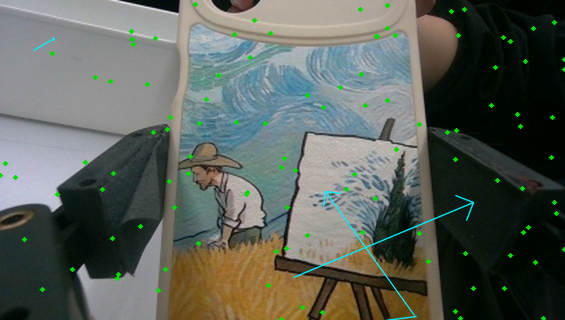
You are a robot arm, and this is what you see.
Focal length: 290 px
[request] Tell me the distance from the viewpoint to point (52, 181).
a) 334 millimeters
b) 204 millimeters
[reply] b
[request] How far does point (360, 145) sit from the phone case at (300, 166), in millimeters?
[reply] 19 millimeters.
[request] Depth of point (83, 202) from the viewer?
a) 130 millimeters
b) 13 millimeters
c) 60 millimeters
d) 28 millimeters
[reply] c
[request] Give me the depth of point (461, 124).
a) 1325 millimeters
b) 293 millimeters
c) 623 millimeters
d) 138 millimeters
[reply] b
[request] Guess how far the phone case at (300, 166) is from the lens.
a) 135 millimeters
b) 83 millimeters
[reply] b
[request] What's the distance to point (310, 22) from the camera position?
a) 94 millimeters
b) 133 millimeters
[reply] a
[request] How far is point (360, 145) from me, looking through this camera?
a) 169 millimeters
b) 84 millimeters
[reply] b
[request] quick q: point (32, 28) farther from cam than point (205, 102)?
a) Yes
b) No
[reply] a
